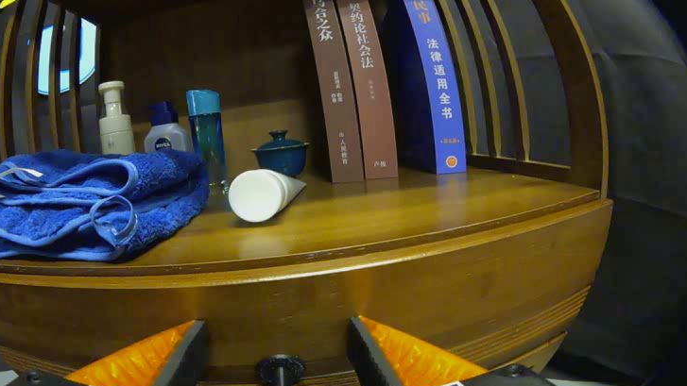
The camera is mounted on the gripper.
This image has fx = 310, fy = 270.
Checking the folded blue towel at column 81, row 211 against the white tube at column 262, row 195, the one with less depth is the folded blue towel.
Looking through the camera, pixel column 428, row 379 is about 8.4 centimeters away.
The countertop at column 420, row 211 sits 20.1 centimeters from the camera.
Measured from the camera, pixel column 271, row 43 is 44.2 centimeters away.
Measured point to point, the folded blue towel at column 81, row 211 and the white tube at column 262, row 195 are 11.8 centimeters apart.
The distance from pixel column 170, row 241 to pixel column 428, row 379 is 16.6 centimeters.
